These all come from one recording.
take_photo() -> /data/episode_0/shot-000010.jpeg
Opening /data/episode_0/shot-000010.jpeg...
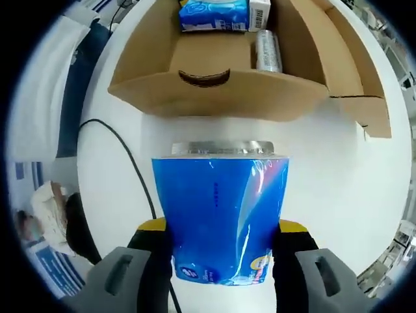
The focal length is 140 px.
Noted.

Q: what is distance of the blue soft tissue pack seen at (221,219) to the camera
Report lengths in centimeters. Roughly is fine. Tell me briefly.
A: 7 cm or so.
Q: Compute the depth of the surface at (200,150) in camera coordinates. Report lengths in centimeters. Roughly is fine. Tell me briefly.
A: Approximately 16 cm.
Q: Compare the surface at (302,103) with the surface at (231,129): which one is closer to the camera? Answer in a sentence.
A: That would be the surface at (302,103).
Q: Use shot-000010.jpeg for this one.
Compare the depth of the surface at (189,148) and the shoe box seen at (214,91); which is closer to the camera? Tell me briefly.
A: Going with the shoe box seen at (214,91).
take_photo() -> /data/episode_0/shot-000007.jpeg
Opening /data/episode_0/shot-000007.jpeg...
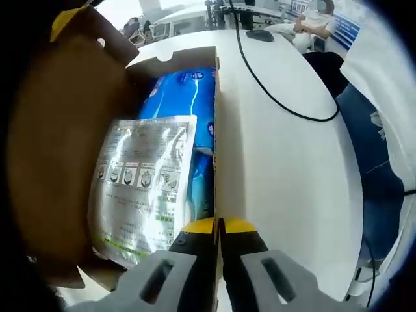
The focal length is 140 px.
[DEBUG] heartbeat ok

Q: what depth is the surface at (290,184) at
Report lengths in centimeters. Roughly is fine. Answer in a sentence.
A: The camera is 16 cm from the surface at (290,184).
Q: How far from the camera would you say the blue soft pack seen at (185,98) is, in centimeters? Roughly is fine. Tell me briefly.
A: Roughly 14 cm from the viewpoint.
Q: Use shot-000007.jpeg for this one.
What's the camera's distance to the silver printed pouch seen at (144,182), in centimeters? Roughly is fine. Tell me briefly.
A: Looks like 11 cm.
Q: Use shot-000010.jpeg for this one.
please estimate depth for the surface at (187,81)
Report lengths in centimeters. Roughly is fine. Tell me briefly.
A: 7 cm, roughly.
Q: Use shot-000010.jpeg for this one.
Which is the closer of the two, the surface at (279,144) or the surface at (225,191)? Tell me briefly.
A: The surface at (225,191).
